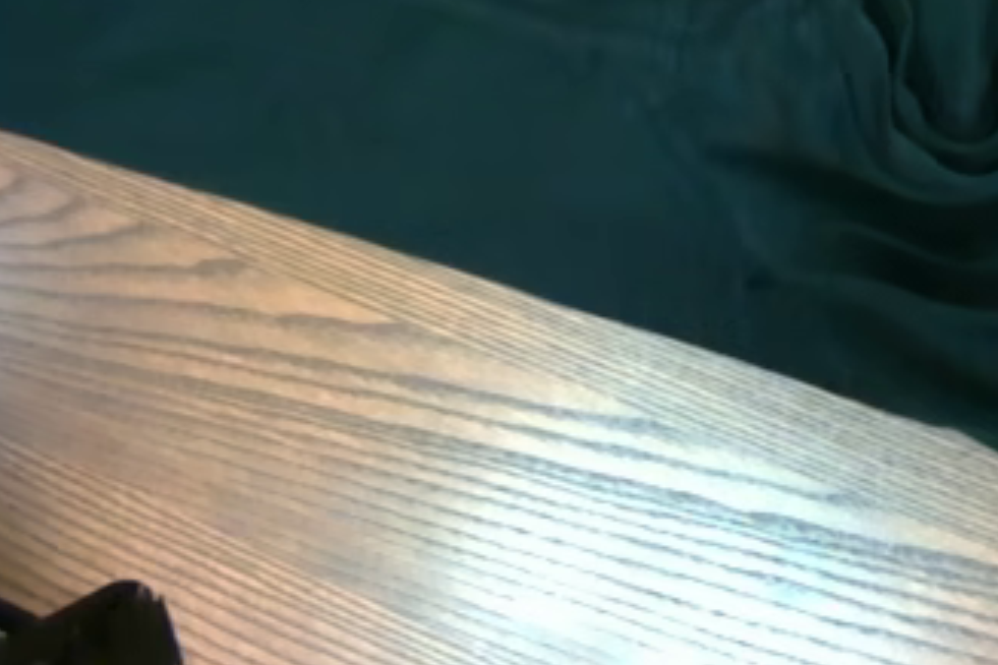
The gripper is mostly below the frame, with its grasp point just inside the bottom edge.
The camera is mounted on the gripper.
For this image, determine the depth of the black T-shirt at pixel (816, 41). 31.1 cm.
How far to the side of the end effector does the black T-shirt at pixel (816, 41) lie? 5.5 cm to the right.
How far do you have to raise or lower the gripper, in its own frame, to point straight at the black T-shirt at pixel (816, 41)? 0.9 cm up.
